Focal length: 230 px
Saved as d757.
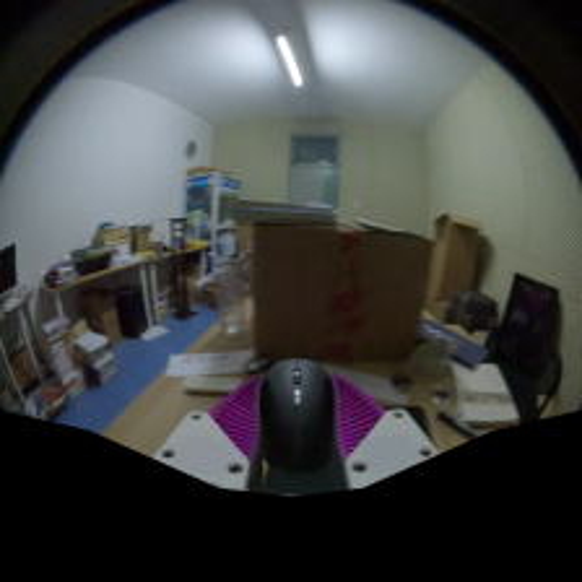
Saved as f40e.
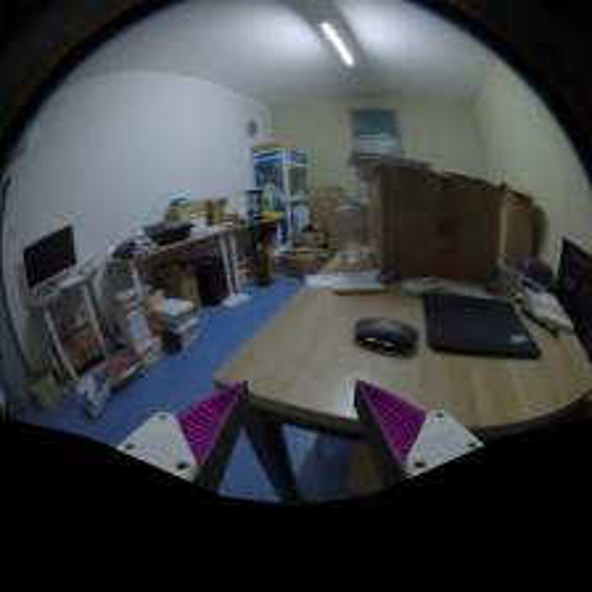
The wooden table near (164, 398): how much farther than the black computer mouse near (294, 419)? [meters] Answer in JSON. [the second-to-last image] {"answer_m": 0.240}
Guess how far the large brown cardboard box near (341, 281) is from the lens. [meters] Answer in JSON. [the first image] {"answer_m": 0.465}
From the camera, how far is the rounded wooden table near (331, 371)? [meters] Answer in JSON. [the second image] {"answer_m": 0.288}
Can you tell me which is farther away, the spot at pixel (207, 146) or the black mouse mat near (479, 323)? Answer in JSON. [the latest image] {"answer": "spot at pixel (207, 146)"}
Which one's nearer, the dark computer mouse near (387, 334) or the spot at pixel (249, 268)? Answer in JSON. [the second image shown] {"answer": "dark computer mouse near (387, 334)"}
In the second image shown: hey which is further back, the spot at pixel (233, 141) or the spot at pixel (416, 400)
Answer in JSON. {"answer": "spot at pixel (233, 141)"}
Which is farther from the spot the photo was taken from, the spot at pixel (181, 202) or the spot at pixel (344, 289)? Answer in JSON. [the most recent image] {"answer": "spot at pixel (181, 202)"}
